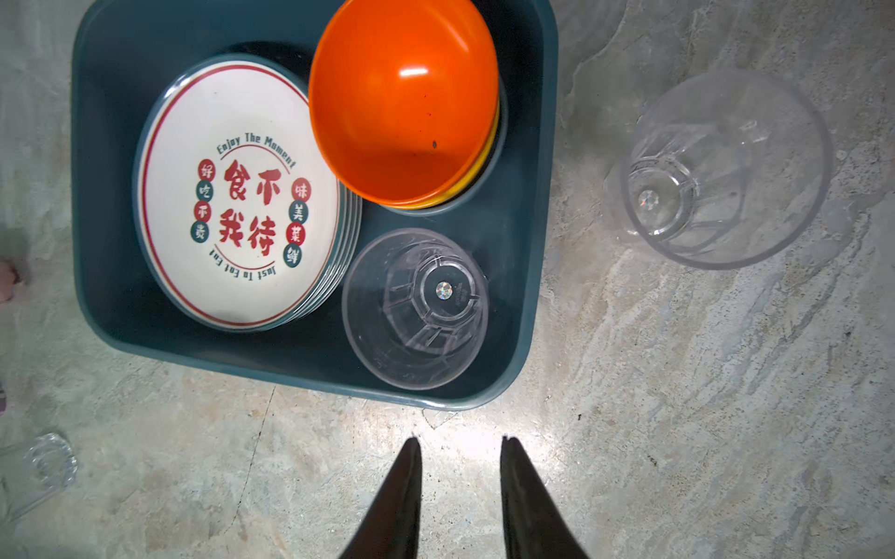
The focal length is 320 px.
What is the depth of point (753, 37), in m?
0.212
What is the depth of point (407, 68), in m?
0.192
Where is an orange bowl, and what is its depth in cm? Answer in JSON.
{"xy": [402, 90], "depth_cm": 19.9}
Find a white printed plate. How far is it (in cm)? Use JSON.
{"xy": [240, 196], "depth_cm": 26.2}
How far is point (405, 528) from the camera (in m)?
0.074
